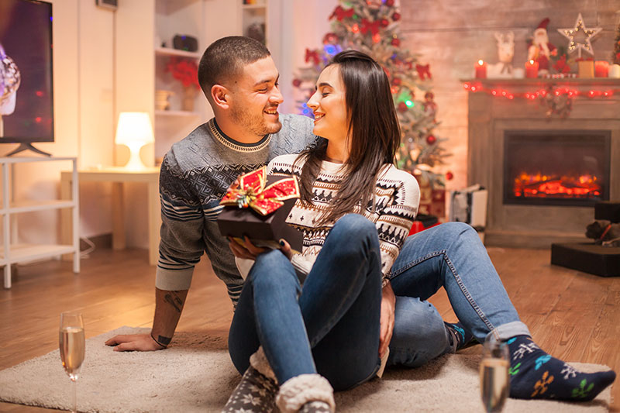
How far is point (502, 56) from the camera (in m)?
5.516
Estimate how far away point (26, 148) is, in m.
4.152
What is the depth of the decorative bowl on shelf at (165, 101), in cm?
510.5
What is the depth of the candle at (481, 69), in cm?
546.9
